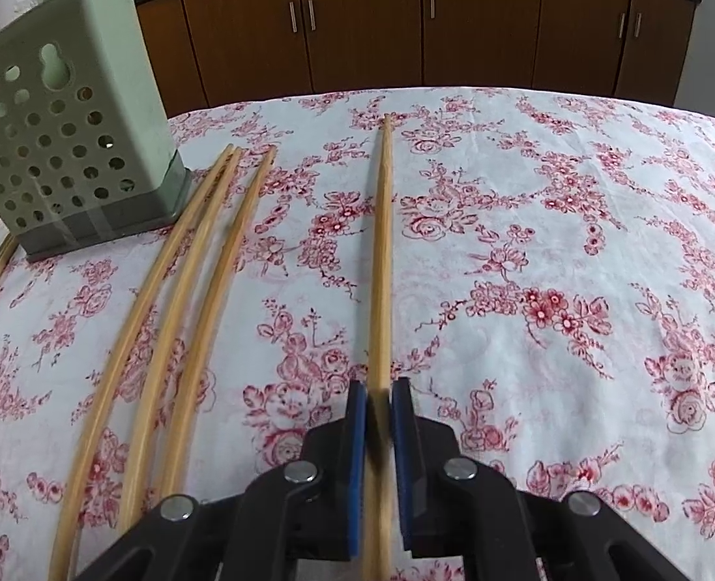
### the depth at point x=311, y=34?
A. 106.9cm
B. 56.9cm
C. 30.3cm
A. 106.9cm

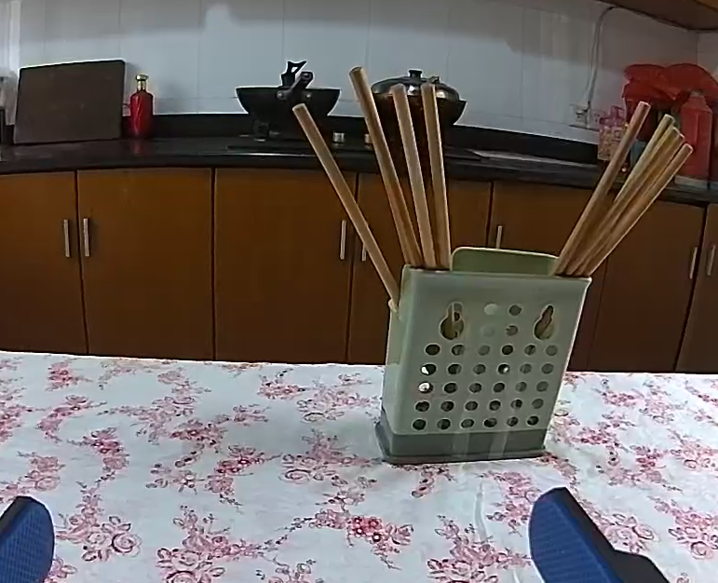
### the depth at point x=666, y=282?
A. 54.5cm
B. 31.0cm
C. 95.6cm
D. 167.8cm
D. 167.8cm

